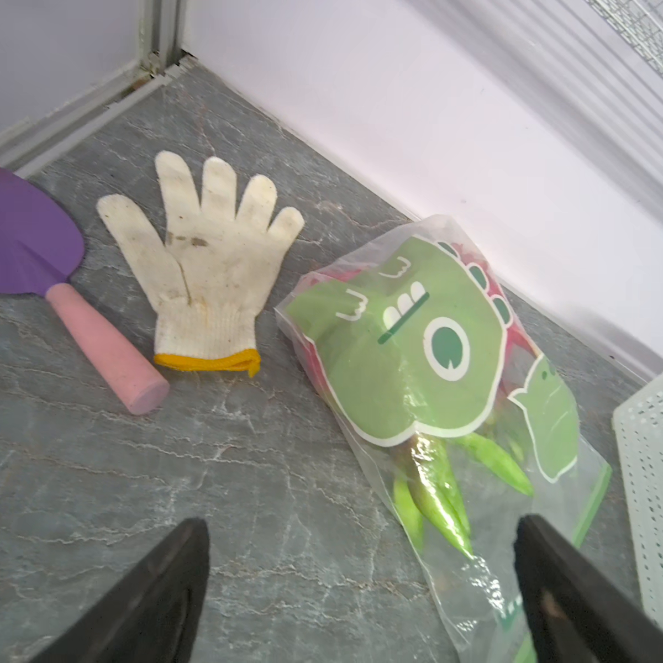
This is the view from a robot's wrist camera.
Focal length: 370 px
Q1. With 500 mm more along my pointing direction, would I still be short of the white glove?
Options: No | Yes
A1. No

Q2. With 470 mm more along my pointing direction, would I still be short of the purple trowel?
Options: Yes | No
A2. No

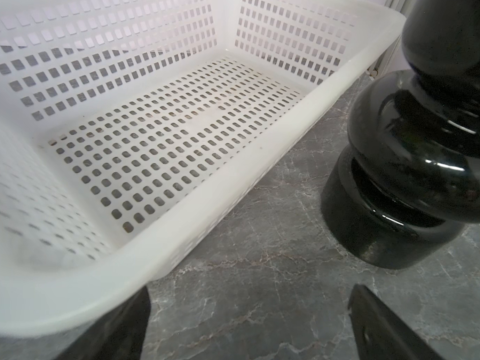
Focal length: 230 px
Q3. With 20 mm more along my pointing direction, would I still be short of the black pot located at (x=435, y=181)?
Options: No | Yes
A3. Yes

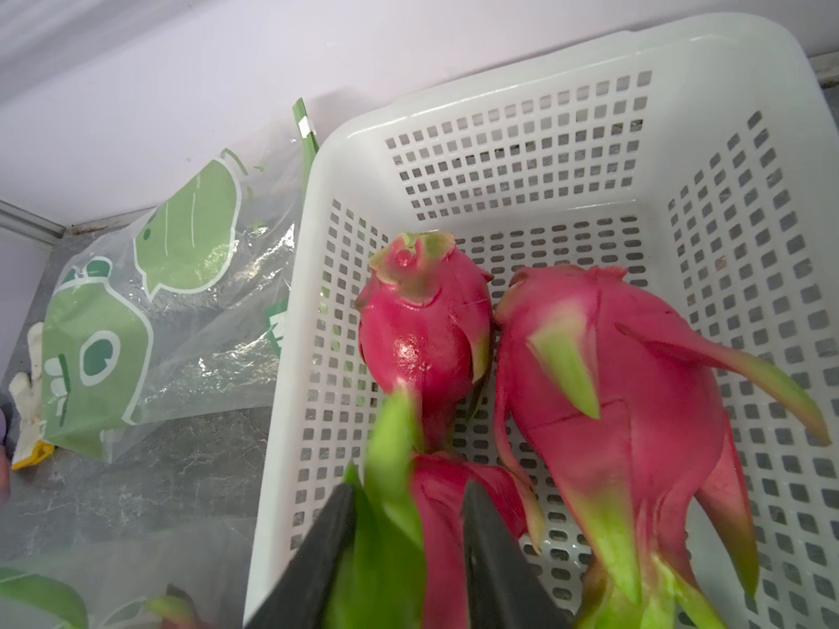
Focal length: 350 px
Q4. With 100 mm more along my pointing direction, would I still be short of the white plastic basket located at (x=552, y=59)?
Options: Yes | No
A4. Yes

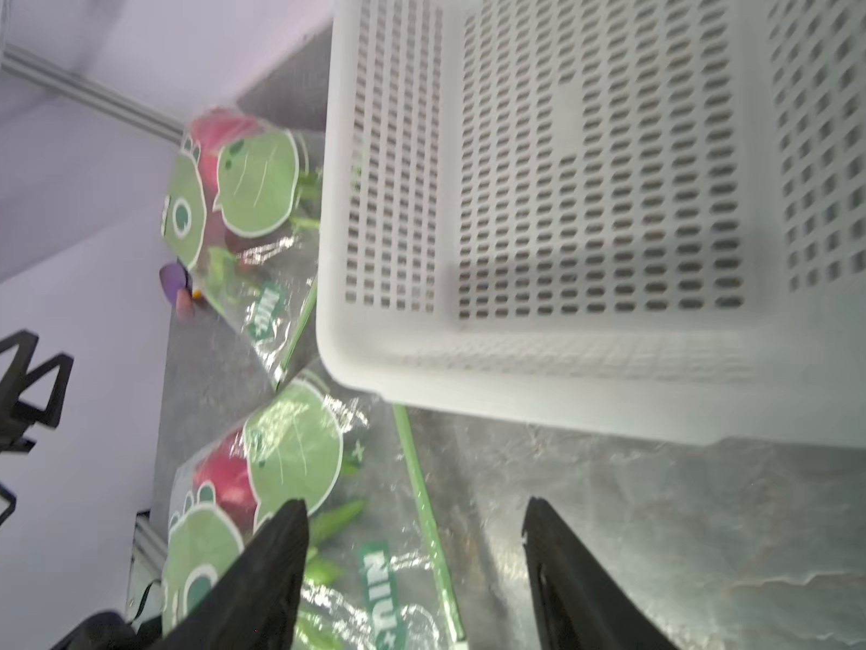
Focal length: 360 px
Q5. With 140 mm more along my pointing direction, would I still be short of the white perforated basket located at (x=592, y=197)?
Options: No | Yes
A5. Yes

